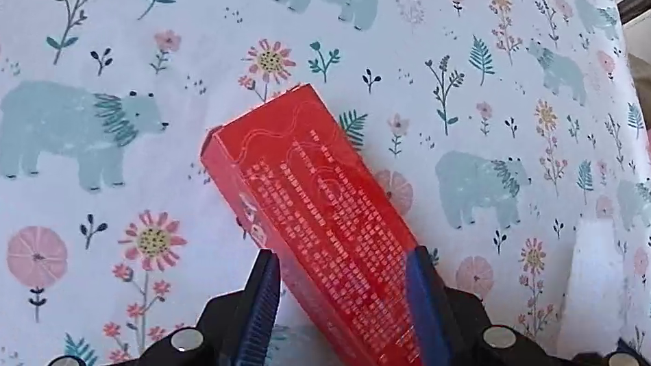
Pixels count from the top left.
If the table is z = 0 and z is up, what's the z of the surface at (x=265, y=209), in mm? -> ~23 millimetres
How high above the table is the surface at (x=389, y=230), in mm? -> ~24 millimetres
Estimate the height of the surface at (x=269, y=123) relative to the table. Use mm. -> ~24 millimetres
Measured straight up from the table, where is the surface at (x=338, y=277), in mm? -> ~24 millimetres
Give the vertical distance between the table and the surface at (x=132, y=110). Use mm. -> ~0 millimetres
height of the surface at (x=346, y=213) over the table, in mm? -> ~24 millimetres
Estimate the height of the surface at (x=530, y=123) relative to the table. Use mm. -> ~0 millimetres
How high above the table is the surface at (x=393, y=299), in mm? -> ~24 millimetres
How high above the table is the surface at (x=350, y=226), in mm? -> ~24 millimetres
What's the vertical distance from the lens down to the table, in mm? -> ~147 millimetres
